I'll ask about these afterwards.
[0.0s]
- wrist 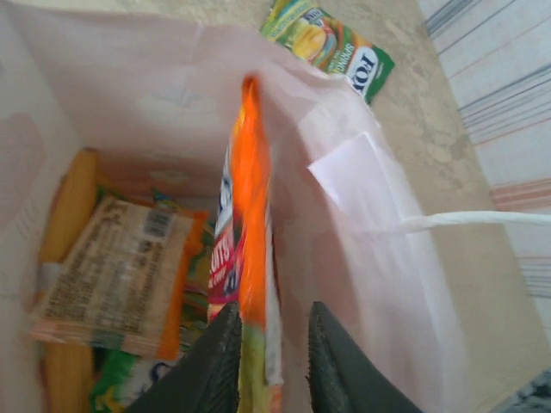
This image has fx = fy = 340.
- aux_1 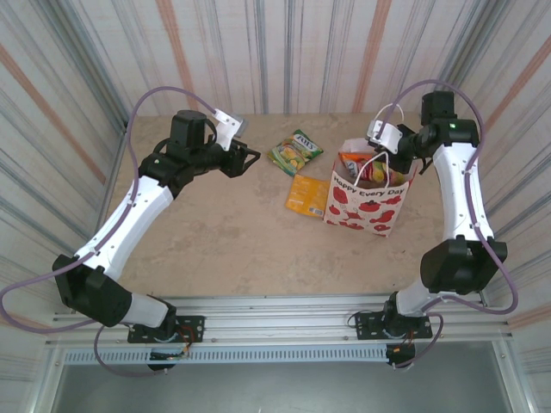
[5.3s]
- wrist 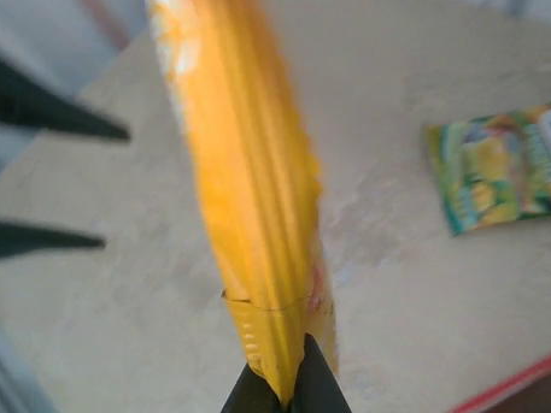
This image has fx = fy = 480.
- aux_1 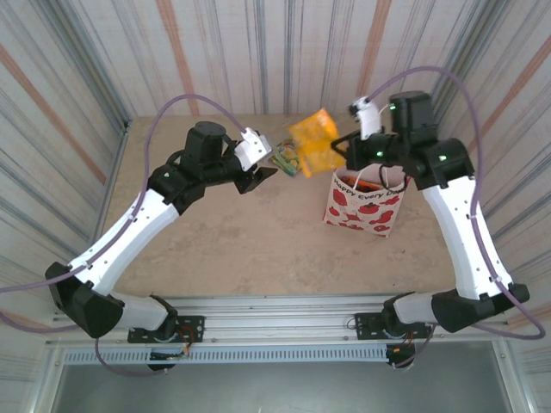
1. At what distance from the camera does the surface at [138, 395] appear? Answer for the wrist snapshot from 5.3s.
about 50 cm
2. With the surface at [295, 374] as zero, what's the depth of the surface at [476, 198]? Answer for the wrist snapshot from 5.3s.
about 39 cm
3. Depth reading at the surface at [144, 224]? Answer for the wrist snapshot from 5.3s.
about 61 cm
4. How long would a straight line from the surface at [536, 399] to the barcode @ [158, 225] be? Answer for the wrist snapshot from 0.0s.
about 58 cm
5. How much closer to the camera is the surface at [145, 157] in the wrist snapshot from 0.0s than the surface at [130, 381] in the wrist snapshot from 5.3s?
29 cm
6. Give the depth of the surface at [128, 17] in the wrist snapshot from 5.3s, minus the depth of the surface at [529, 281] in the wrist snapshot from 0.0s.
36 cm
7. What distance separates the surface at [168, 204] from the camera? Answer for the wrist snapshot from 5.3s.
about 61 cm
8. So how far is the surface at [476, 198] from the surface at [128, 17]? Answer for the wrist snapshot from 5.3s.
about 67 cm
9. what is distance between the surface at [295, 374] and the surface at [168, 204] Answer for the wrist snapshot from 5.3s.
about 55 cm
